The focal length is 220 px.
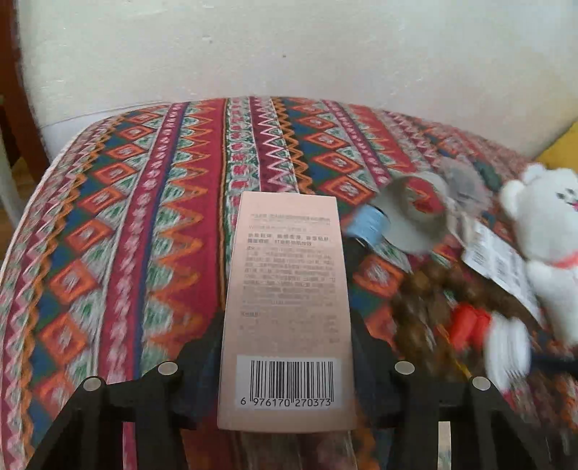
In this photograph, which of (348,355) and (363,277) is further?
(363,277)

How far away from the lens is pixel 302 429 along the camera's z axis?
0.209ft

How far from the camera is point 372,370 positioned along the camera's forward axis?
6.7cm

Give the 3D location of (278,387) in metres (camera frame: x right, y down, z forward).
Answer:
(-0.002, 0.053, 0.073)

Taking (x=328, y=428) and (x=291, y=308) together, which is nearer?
(x=328, y=428)

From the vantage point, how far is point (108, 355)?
3.84 inches

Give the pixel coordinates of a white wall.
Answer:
(289, 47)

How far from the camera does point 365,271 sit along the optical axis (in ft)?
0.496

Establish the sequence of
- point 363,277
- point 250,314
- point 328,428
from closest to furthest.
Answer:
point 328,428 → point 250,314 → point 363,277

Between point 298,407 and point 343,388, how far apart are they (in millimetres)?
18

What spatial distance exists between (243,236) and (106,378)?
0.119m

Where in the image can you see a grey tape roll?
(412,213)

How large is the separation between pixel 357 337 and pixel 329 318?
14 mm

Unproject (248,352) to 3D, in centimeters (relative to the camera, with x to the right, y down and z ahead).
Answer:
(-1.3, 4.2, 8.0)

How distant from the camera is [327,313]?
9.0cm

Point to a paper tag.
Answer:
(502,268)

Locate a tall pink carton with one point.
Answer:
(285,289)

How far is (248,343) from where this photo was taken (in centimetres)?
8.2

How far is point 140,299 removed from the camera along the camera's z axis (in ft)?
0.402

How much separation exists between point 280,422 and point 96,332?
0.122m

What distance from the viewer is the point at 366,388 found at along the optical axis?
2.54 inches

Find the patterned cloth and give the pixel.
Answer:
[137,217]

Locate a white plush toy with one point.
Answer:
(546, 250)
